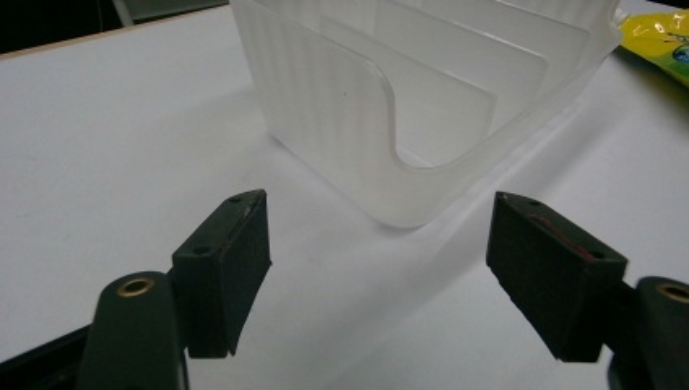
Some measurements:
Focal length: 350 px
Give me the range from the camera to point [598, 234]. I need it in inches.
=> approximately 7.3 inches
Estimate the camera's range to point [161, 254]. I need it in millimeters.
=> approximately 172 millimeters
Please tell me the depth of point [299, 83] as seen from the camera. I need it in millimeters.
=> approximately 169 millimeters
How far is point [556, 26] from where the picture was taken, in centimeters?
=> approximately 25.2 centimeters
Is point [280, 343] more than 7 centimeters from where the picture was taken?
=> yes
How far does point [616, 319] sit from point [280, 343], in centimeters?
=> approximately 11.7 centimeters
